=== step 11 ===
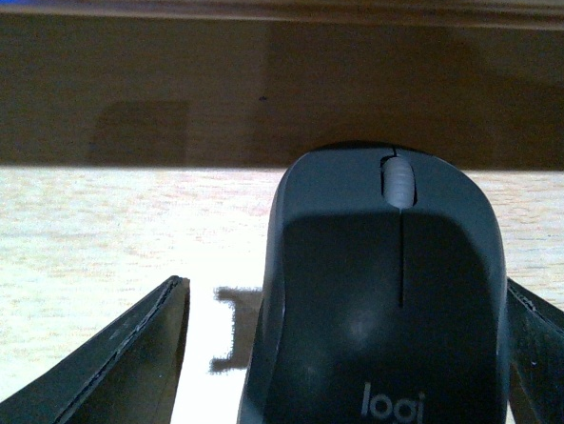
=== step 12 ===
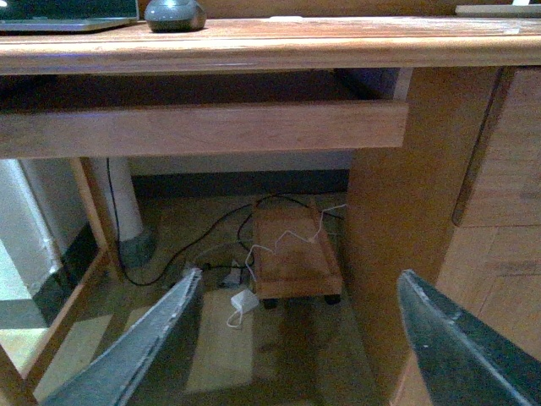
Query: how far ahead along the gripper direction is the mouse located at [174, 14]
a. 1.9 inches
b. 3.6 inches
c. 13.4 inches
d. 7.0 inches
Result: c.
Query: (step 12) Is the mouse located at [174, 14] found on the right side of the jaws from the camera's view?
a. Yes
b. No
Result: b.
